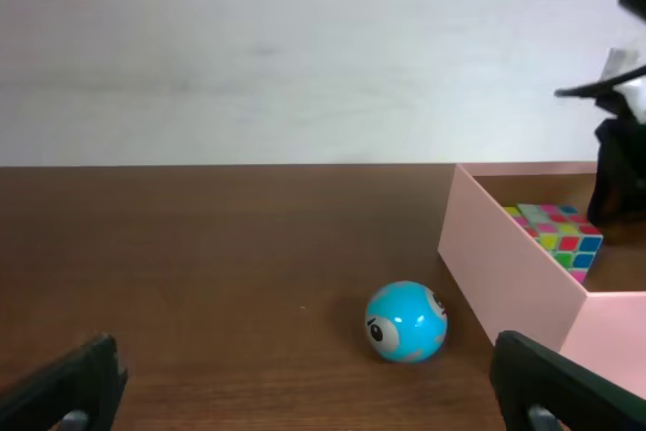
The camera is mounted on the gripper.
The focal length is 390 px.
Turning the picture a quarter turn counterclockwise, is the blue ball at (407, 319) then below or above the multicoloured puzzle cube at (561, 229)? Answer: Below
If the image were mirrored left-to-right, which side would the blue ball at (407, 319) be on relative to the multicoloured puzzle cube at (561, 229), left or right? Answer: Right
